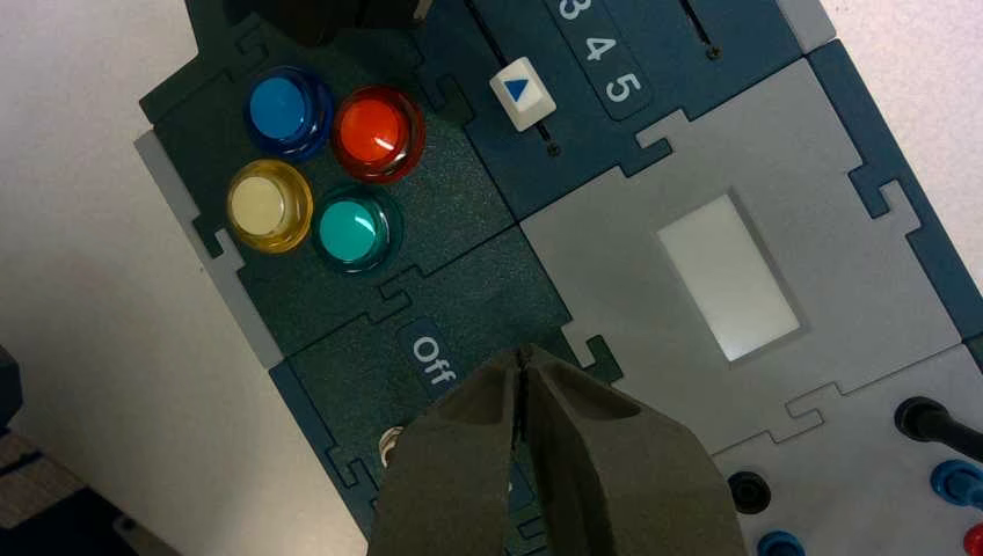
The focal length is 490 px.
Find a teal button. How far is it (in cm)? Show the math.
Position in the image: (349, 232)
Edge pixels: (323, 215), (374, 248)
Span in pixels = sqrt((374 - 323)^2 + (248 - 215)^2) = 61 px
Real span: about 2.0 cm
Distance from the camera = focal length * real span / span in pixels = 490 * 2.0 / 61 = 16.1 cm
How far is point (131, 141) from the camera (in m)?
0.270
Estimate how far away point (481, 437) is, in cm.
8.2
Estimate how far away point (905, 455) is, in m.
0.154
